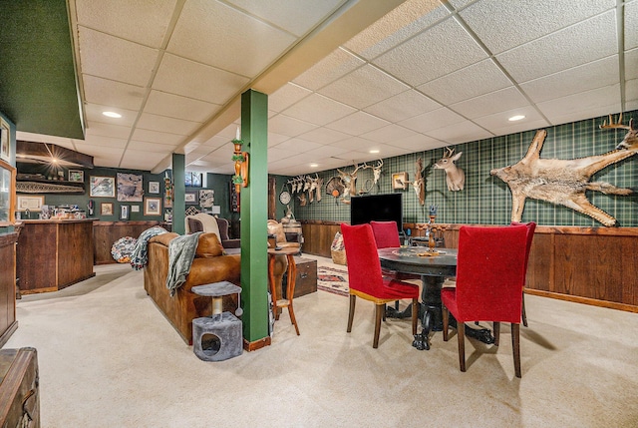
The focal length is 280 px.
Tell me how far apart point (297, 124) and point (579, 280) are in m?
4.39

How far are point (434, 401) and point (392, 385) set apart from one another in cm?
27

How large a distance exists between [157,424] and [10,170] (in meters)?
3.50

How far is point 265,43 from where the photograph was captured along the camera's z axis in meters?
2.05

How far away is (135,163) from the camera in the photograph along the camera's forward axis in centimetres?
670

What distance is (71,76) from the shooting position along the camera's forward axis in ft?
7.97

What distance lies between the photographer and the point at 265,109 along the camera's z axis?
268cm

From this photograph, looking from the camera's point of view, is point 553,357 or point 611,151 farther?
point 611,151

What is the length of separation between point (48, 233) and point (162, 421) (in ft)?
14.3

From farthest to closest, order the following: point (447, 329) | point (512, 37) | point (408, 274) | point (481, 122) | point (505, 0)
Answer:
point (481, 122) > point (408, 274) > point (447, 329) > point (512, 37) > point (505, 0)

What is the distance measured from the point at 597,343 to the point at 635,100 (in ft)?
8.99

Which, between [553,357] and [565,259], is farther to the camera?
[565,259]

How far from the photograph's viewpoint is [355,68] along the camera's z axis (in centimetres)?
252

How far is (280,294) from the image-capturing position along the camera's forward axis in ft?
12.0

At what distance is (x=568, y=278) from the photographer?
392 cm

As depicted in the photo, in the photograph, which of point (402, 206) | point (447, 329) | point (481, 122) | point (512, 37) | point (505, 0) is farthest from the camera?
point (402, 206)

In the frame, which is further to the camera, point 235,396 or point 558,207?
point 558,207

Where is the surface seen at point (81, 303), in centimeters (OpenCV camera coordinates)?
(-322, 121, 384)

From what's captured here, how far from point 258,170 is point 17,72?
208 cm

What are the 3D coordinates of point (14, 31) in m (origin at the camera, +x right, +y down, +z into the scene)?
(-1.91, -1.15, 1.78)

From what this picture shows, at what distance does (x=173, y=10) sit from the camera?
5.71ft

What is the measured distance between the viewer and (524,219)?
4398 mm

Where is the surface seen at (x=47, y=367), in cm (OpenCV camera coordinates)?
(-212, 120, 221)
